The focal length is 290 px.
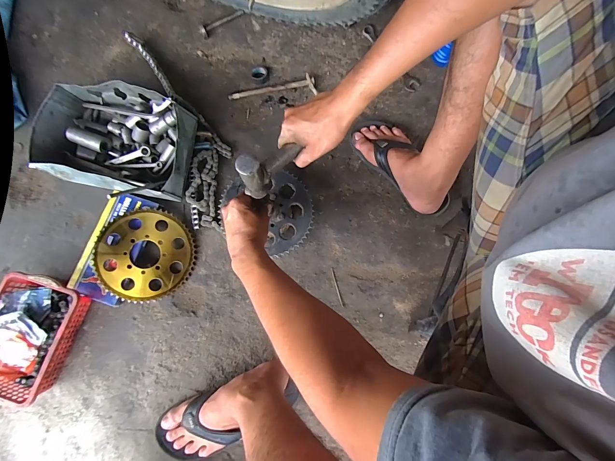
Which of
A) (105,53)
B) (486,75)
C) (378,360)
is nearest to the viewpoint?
(378,360)

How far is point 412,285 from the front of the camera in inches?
26.58

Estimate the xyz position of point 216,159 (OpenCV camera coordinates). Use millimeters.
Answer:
(-219, -172, 702)

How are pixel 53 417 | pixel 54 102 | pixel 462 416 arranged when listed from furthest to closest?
1. pixel 54 102
2. pixel 53 417
3. pixel 462 416

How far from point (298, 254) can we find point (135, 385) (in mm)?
439

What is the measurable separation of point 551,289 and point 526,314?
0.071 ft

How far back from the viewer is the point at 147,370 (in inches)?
24.28

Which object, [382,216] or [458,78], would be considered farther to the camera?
[382,216]

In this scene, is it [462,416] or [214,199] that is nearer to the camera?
[462,416]

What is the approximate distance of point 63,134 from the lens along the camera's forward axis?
691mm

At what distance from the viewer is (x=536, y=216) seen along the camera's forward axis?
0.817 feet

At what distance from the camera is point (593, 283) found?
17.5cm

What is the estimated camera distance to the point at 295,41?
79.5 cm

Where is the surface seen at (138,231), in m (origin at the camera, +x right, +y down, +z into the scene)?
(-0.379, 0.002, 0.652)

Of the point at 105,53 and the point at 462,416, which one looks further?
the point at 105,53

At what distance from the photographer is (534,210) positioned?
25.0 cm

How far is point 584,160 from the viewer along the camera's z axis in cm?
20.3

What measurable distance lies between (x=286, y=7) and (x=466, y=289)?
30.51 inches

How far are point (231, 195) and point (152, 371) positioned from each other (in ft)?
1.34

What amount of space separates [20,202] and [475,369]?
97.4 cm

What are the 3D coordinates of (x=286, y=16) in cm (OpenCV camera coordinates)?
(-5.7, -56.5, 76.6)

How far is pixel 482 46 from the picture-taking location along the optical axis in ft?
1.23

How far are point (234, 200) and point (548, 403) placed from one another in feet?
1.46
